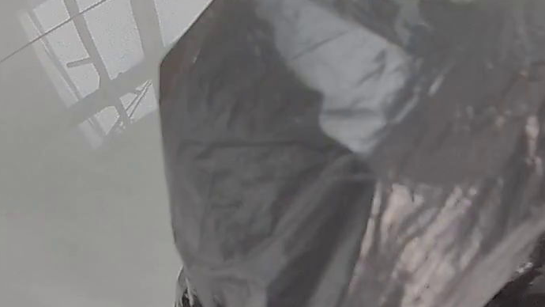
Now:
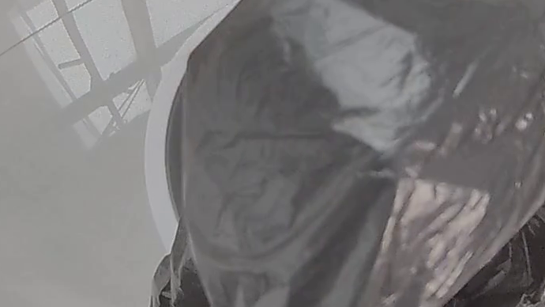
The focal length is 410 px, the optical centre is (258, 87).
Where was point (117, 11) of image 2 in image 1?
[129, 11]
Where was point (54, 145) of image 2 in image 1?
[65, 144]
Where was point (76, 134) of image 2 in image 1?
[82, 133]
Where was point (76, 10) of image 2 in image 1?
[87, 11]
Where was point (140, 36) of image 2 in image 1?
[149, 36]
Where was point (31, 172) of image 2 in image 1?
[41, 171]
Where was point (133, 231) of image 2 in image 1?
[143, 232]
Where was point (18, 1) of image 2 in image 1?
out of view
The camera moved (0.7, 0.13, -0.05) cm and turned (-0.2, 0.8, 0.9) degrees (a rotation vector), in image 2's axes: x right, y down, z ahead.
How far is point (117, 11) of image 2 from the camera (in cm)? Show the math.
Same point in image 1: (129, 11)
Lens distortion: too large to triangulate
Depth by eye ≈ 52.5 cm
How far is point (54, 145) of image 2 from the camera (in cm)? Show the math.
Same point in image 1: (65, 144)
Lens distortion: too large to triangulate
Depth by eye ≈ 44.2 cm
